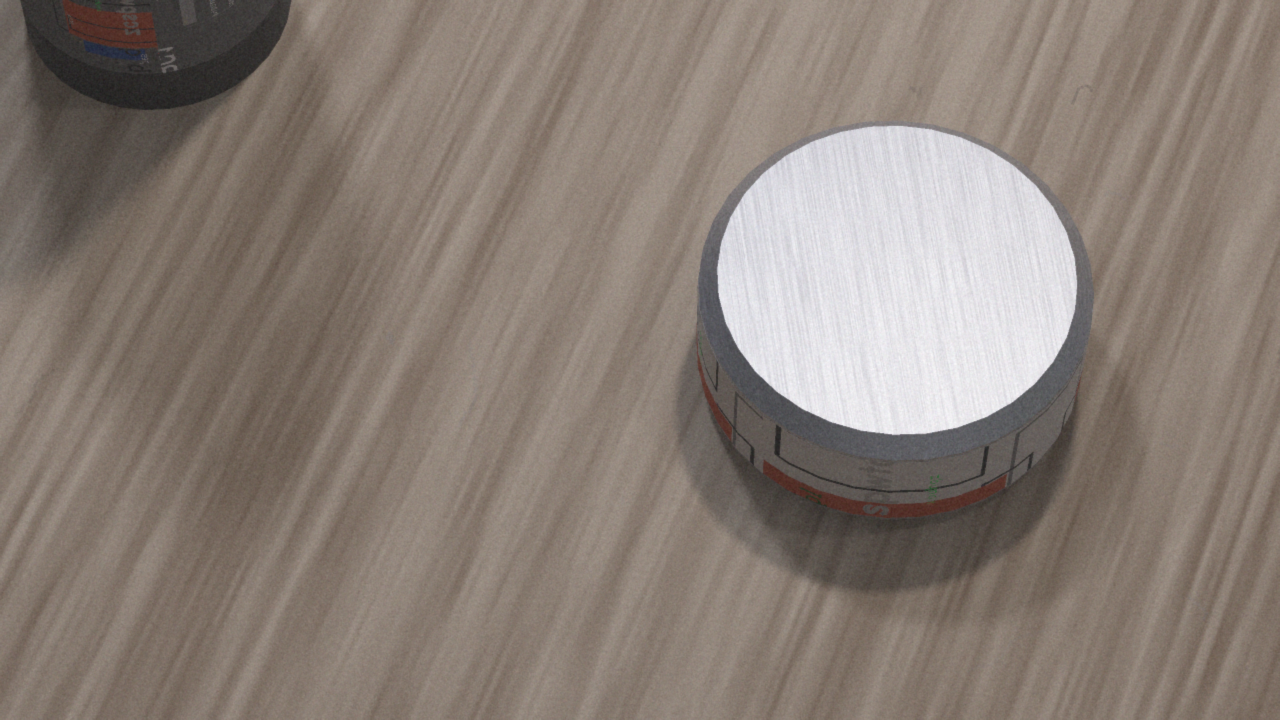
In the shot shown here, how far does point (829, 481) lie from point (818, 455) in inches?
0.40

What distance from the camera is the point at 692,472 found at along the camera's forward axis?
2.841 ft

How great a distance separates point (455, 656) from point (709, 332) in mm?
88

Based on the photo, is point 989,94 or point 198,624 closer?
point 198,624

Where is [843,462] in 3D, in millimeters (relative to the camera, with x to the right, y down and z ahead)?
(43, 22, 837)

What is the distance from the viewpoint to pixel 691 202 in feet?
2.95

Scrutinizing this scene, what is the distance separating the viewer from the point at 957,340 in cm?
84.2

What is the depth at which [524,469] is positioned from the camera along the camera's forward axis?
866 mm

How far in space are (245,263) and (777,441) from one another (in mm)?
133

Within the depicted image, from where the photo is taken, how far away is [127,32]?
0.89 meters

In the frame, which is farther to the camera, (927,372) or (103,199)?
(103,199)

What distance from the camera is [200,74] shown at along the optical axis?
0.91 metres

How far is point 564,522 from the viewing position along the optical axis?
860 mm

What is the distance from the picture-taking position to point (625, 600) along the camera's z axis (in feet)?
2.79

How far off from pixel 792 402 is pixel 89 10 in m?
0.18

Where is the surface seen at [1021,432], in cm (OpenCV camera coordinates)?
(8.1, 1.5, 83.9)

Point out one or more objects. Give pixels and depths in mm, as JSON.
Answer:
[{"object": "can", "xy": [893, 319], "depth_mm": 844}]
